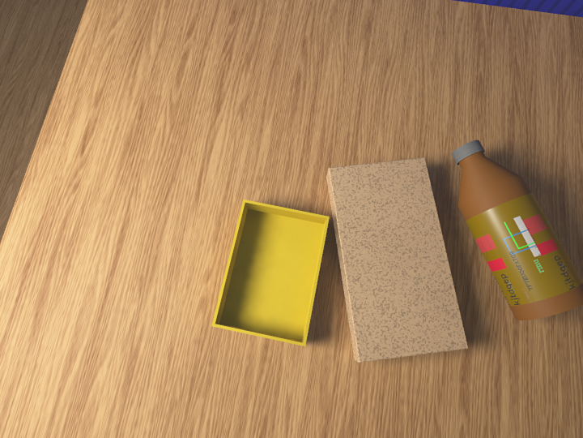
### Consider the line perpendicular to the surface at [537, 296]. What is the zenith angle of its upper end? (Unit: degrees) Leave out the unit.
43

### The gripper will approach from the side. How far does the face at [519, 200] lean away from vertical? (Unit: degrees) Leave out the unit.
88

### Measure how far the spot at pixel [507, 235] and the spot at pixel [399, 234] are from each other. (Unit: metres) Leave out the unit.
0.099

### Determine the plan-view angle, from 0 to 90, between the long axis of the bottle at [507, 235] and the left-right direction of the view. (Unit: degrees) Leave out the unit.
69

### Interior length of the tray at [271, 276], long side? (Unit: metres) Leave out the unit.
0.126

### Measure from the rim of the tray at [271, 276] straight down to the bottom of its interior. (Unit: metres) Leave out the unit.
0.025

